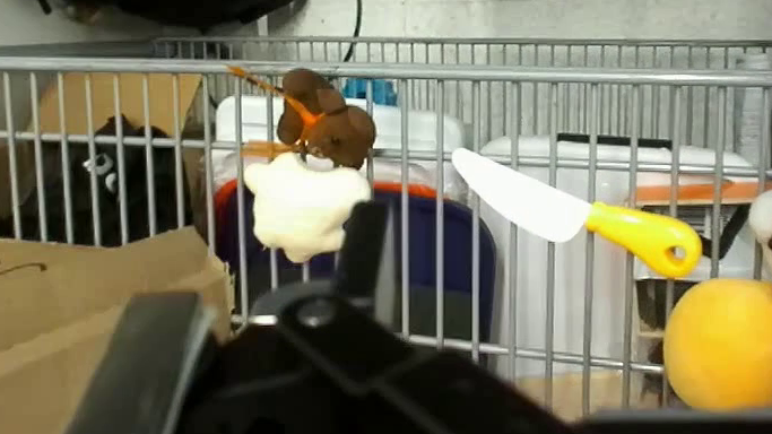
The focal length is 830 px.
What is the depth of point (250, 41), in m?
1.124
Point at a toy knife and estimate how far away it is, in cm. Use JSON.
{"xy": [532, 204], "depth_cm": 42.0}
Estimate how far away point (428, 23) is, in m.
1.169
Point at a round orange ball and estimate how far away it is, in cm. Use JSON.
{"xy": [738, 331], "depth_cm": 35.4}
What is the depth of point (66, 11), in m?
1.034
